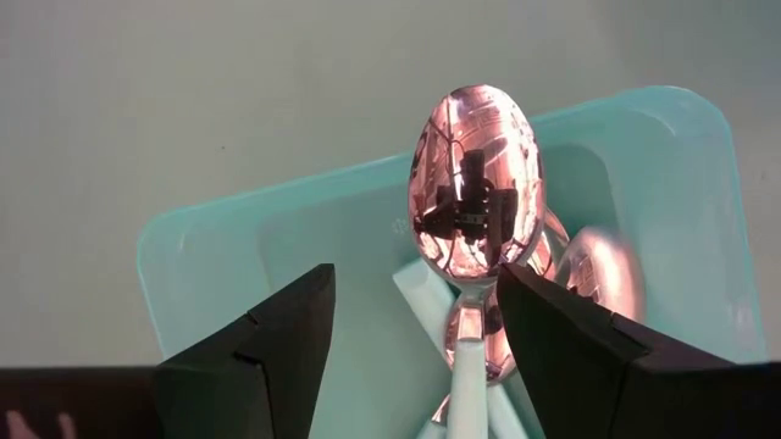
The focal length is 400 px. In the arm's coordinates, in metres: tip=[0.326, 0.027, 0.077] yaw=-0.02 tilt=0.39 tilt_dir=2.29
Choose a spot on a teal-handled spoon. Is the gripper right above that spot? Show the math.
Teal-handled spoon: pixel (475, 194)
Spot straight below the gripper: (435, 275)
Gap right in the image ≈ 0.011 m
Gap up in the image ≈ 0.025 m
Image right, in the arm's axes = (cos(yaw), sin(yaw)) = (cos(-0.02), sin(-0.02)) = (1.000, -0.020)
Image up, in the arm's axes = (-sin(yaw), cos(yaw)) = (0.020, 1.000)
Move = gap right × image right + gap up × image up = 0.011 × (1.000, -0.020) + 0.025 × (0.020, 1.000) = (0.011, 0.025) m
New position = tip + move = (0.326, 0.027) + (0.011, 0.025) = (0.337, 0.052) m
Length of the move = √(0.011² + 0.025²) = 0.027 m
Lined up (within 0.02 m)? 0.027 ≥ 0.02, so no
